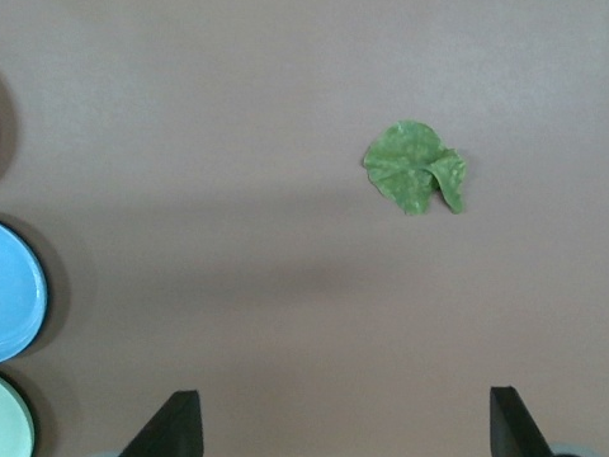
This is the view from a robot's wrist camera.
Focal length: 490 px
fingertip centering move for the wrinkly green lettuce at 415,168: 2.2 in to the right; 2.7 in up.
jaw tips to the wrinkly green lettuce at 415,168 forward along the gripper's pointing direction: 16.8 in.
